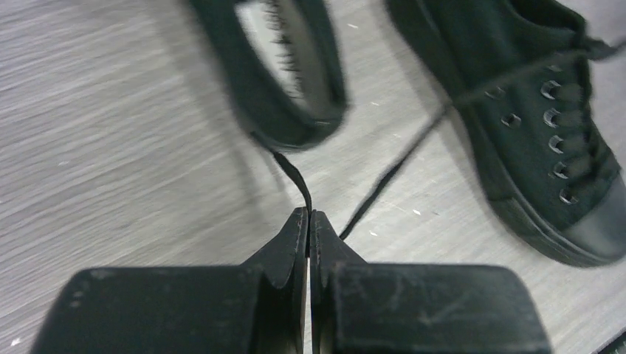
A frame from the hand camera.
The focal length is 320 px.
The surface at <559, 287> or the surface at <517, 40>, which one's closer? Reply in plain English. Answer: Between the surface at <559, 287> and the surface at <517, 40>, the nearer to the camera turns out to be the surface at <517, 40>.
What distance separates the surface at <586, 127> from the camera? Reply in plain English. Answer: The surface at <586, 127> sits 7.3 inches from the camera.
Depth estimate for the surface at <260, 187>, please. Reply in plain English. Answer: In camera coordinates, the surface at <260, 187> has a depth of 7.6 inches.
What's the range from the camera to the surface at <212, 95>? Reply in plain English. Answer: From the lens, the surface at <212, 95> is about 7.4 inches away.
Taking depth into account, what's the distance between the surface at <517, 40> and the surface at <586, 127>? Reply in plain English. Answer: The surface at <517, 40> and the surface at <586, 127> are 2.8 inches apart.
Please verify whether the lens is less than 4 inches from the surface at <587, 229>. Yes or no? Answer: no
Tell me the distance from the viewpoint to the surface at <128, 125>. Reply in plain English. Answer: The estimated depth of the surface at <128, 125> from the camera is 7.0 inches.
